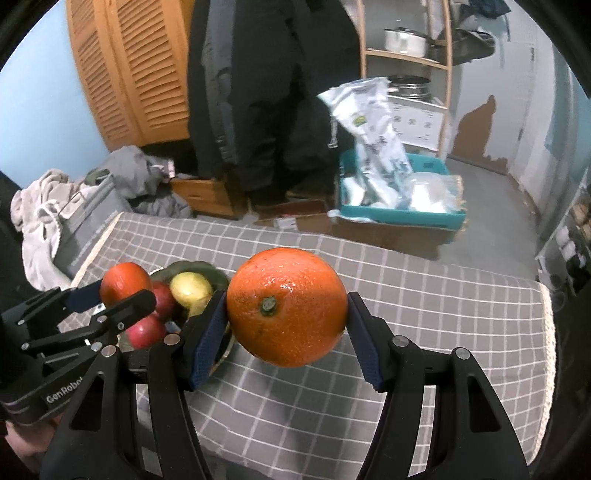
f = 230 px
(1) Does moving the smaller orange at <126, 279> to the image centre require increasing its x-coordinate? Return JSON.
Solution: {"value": "yes"}
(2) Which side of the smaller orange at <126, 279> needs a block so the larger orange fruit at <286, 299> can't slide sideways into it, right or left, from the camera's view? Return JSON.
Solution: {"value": "right"}
